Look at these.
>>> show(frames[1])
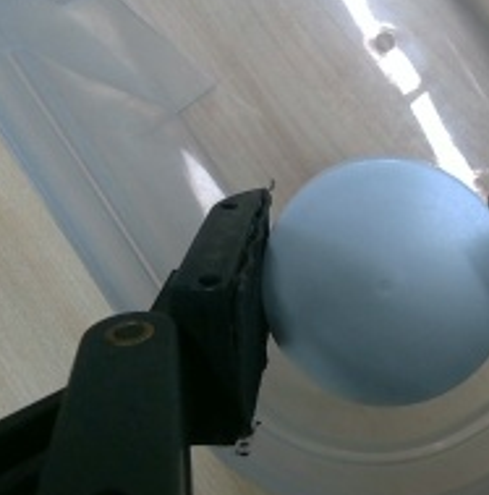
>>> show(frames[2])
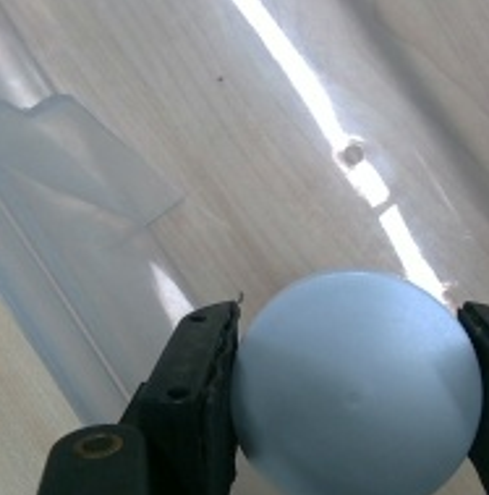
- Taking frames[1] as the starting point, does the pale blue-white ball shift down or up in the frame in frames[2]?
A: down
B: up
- A
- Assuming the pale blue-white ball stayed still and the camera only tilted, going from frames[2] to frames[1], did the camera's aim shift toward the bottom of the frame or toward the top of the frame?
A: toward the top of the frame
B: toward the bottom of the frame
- B
